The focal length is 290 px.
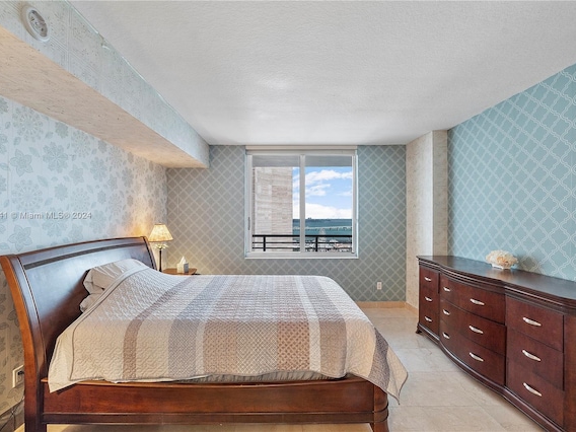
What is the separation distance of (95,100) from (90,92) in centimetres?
13

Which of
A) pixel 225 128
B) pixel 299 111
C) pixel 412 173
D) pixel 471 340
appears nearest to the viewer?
pixel 471 340

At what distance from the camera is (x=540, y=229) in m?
2.42

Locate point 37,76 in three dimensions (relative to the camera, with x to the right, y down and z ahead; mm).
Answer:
(-1336, -743, 1553)

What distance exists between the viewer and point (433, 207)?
3.75 metres

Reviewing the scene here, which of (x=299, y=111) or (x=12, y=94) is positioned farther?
(x=299, y=111)

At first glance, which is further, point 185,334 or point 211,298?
point 211,298

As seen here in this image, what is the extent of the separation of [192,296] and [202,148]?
232 centimetres

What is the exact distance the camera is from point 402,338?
11.1ft

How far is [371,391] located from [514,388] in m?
1.16

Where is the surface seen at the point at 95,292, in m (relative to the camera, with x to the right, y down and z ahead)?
(-1.43, 0.57, 2.17)

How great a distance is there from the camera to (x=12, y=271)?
163 centimetres

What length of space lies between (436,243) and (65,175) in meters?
3.96

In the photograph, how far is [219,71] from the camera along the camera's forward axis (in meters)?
2.17

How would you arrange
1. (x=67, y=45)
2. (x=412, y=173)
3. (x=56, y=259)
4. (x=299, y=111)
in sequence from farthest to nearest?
(x=412, y=173) > (x=299, y=111) > (x=56, y=259) > (x=67, y=45)

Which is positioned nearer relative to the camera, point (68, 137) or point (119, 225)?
point (68, 137)

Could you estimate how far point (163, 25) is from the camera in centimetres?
166

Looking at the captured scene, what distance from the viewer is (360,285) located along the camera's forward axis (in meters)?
4.47

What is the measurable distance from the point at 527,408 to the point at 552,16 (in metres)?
2.41

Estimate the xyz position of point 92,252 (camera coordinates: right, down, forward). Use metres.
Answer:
(-1.60, 0.29, 2.40)

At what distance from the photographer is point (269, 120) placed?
3.28 metres

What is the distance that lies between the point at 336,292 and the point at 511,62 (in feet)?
7.10

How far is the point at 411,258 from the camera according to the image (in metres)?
4.38
